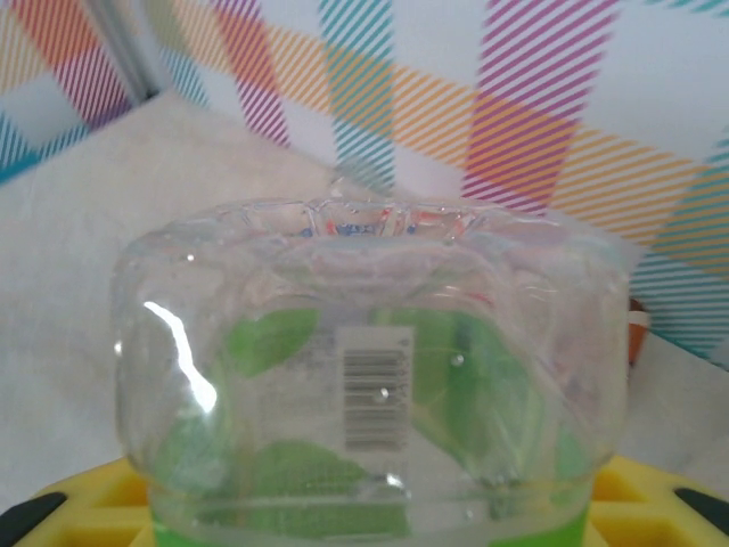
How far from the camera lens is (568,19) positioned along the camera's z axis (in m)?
0.295

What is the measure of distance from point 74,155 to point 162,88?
0.193 metres

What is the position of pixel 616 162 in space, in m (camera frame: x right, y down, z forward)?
(0.196, -0.086, 0.338)

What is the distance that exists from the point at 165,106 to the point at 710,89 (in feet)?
2.269

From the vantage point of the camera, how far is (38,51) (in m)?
0.630

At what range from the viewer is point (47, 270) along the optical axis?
51.2cm

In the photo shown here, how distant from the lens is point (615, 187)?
35.2cm

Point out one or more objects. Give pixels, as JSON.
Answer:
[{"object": "green label", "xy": [376, 377]}]

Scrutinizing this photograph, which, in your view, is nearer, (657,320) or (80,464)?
(80,464)

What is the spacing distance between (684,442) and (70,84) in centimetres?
88.4

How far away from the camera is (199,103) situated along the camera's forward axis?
69.8 cm

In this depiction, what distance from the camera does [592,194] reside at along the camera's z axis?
369mm

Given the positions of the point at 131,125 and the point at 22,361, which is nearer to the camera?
the point at 22,361

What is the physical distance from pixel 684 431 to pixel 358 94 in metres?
0.423

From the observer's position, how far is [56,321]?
468mm

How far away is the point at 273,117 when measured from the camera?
59.5 centimetres

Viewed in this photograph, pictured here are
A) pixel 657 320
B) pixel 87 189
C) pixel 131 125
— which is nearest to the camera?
pixel 657 320

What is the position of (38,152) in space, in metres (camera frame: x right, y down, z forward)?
(-0.500, -0.191, 0.690)
